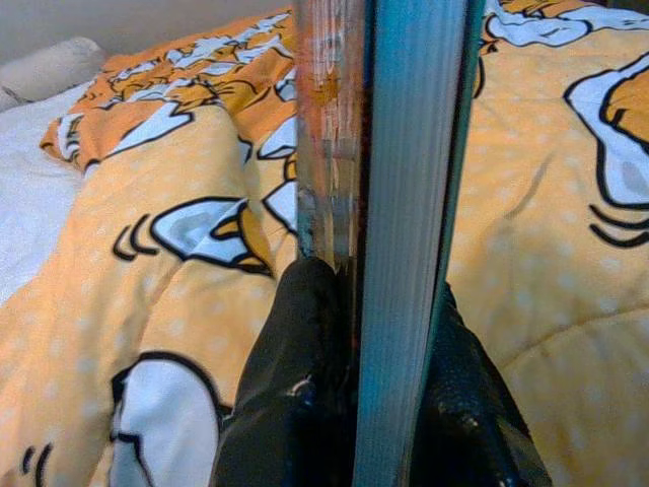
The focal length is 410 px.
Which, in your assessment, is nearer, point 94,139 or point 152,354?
point 152,354

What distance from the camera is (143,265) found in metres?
0.29

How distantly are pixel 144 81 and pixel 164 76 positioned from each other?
1.96 inches

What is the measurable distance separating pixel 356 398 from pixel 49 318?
0.31 meters

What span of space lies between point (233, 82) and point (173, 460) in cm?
55.2

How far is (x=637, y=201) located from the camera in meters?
0.28

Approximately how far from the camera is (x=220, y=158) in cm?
38.4

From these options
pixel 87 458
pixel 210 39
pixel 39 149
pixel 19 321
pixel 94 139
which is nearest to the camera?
pixel 87 458

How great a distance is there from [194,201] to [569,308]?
274 mm

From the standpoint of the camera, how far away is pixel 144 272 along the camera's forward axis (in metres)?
0.29

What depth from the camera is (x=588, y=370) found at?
0.775 feet

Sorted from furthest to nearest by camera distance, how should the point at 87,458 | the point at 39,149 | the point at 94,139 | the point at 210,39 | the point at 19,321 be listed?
the point at 210,39 → the point at 39,149 → the point at 94,139 → the point at 19,321 → the point at 87,458

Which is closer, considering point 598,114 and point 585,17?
point 598,114

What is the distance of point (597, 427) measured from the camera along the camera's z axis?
0.768 ft

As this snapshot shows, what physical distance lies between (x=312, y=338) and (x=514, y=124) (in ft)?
1.23

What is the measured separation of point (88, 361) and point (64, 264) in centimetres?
10.7

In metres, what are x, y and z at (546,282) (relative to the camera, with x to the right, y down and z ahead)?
(0.141, 0.029, 0.258)

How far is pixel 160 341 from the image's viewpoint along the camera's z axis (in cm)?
26.2

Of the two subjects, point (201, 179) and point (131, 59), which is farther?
point (131, 59)

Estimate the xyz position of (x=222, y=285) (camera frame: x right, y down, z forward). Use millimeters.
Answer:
(-69, 34, 282)

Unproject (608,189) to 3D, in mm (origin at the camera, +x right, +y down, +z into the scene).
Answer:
(204, -33, 290)

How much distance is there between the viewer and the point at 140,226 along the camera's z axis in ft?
1.03

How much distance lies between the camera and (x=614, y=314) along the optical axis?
244mm
